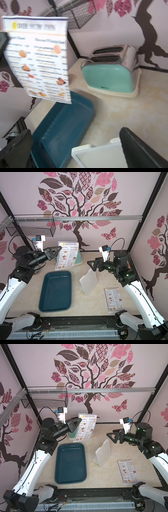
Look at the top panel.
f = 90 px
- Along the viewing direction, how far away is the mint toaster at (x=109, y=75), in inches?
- 17.2 in
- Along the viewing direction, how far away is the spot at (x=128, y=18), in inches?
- 18.8 in
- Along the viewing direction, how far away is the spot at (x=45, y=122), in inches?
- 21.6 in
